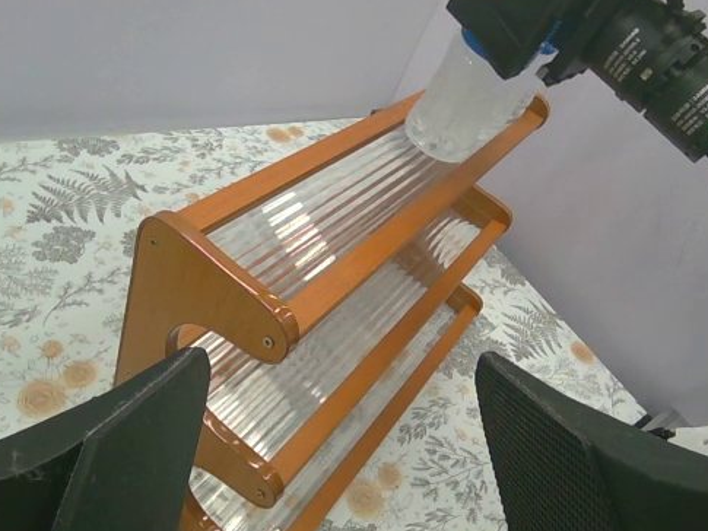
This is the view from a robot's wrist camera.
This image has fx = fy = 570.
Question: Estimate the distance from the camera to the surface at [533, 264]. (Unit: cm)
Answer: 98.0 centimetres

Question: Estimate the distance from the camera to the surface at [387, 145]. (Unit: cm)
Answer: 48.7 centimetres

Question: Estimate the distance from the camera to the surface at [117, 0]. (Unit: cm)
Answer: 70.8 centimetres

